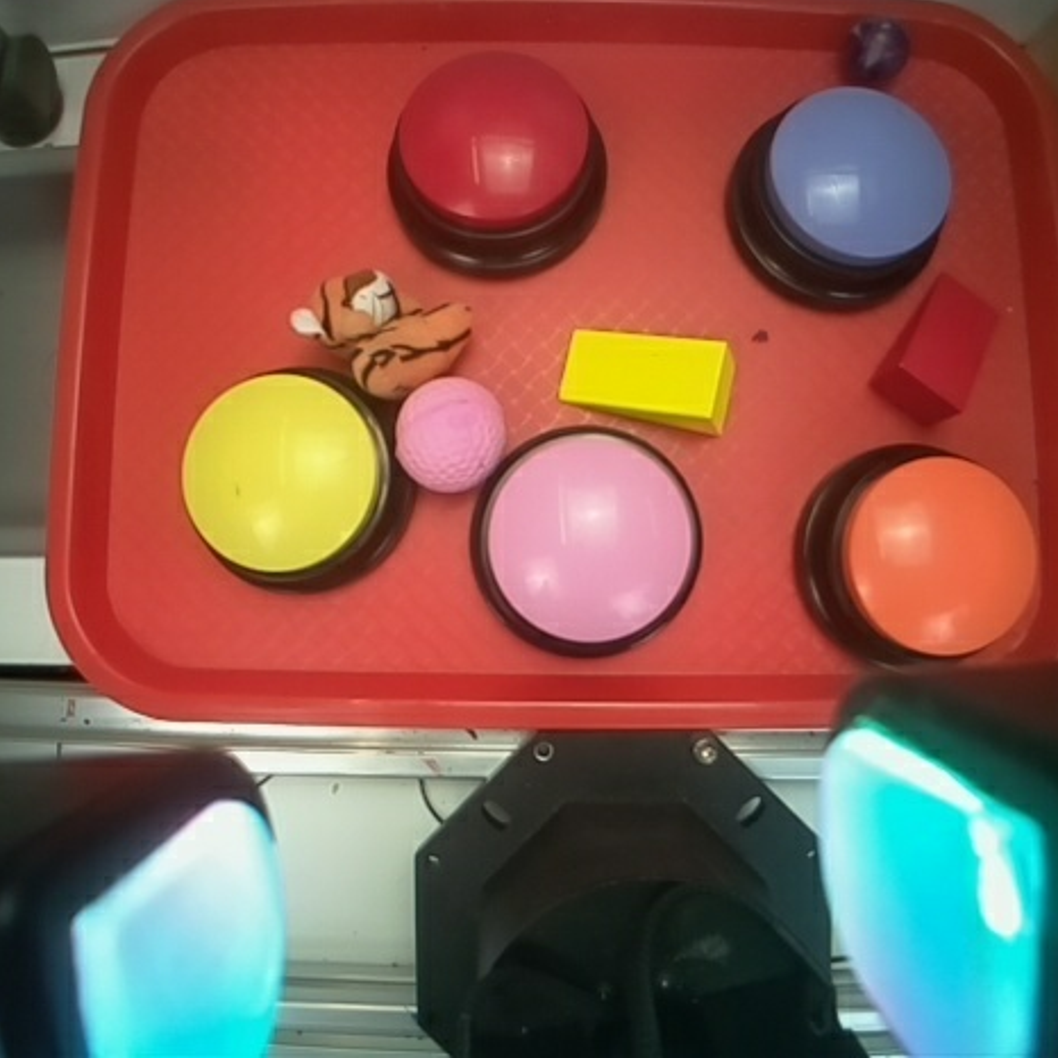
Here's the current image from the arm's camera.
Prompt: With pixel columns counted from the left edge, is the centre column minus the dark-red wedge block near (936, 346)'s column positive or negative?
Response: negative

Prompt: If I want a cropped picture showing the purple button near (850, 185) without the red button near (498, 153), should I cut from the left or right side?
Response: left

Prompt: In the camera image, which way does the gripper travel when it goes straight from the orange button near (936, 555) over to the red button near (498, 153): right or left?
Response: left

